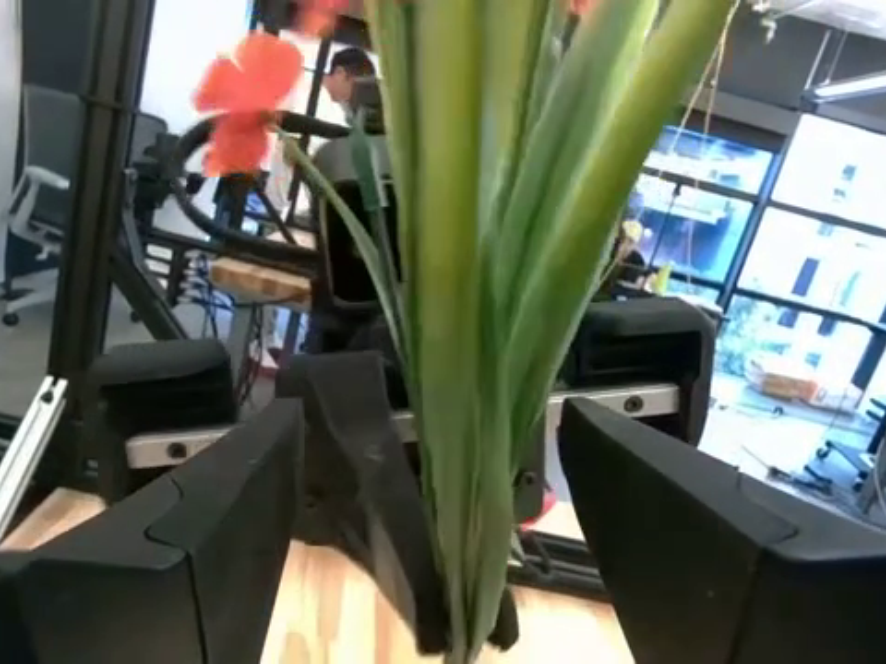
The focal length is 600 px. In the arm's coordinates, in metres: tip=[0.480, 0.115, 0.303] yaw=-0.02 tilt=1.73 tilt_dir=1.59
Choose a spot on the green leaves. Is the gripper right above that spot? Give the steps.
Green leaves: at (514, 277)
Spot straight below the gripper: (446, 427)
Offset right in the picture: about 0.003 m
Offset up in the picture: about -0.003 m
Picture right, in the arm's axes = (cos(yaw), sin(yaw)) = (cos(-0.02), sin(-0.02)) = (1.000, -0.020)
Picture up, in the arm's axes = (-sin(yaw), cos(yaw)) = (0.020, 1.000)
Move = offset right * picture right + offset up * picture up = 0.003 * (1.000, -0.020) + (-0.003) * (0.020, 1.000) = (0.003, -0.003) m
New position = tip + move = (0.480, 0.115) + (0.003, -0.003) = (0.483, 0.112) m
Length of the move = sqrt(0.003^2 + (-0.003)^2) = 0.004 m
Lined up (within 0.02 m)? 0.004 < 0.02, so yes
